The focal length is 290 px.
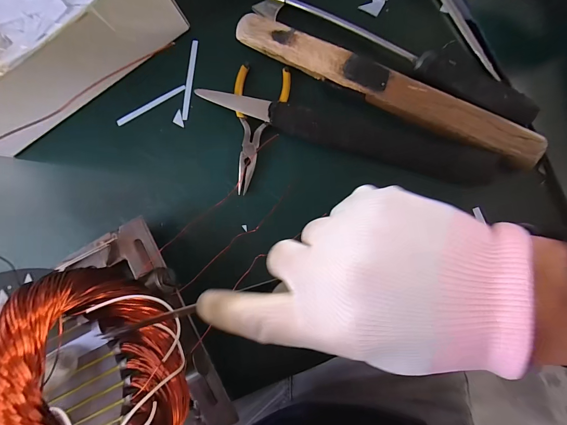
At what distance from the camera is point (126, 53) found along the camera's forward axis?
0.276 metres

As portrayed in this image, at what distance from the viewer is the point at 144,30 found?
26.6 cm

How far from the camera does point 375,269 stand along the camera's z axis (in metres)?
0.120

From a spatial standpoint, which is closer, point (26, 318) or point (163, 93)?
point (26, 318)

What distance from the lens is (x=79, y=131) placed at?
307 mm

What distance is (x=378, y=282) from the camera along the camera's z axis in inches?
4.64

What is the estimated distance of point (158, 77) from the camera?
0.298m

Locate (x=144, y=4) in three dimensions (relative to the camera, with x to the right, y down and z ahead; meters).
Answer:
(-0.117, -0.175, 0.245)

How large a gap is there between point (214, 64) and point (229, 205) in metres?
0.143

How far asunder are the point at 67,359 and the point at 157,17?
285mm

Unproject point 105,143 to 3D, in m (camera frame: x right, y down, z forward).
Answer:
(-0.184, -0.071, 0.302)

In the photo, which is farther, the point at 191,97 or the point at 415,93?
the point at 191,97

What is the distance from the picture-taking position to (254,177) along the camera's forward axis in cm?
27.7

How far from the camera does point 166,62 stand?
0.296 metres

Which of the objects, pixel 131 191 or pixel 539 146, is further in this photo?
pixel 131 191

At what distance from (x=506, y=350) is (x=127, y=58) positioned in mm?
357

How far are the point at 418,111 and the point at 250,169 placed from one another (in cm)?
15.4

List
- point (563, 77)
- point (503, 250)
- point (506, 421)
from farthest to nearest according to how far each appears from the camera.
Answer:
point (506, 421), point (563, 77), point (503, 250)

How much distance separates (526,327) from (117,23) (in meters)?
0.339

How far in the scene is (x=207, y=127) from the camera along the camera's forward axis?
28.7 cm

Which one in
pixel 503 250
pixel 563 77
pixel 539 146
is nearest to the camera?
pixel 503 250

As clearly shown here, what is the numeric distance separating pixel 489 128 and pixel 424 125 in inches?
1.91

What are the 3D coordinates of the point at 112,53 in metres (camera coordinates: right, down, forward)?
(-0.158, -0.147, 0.269)
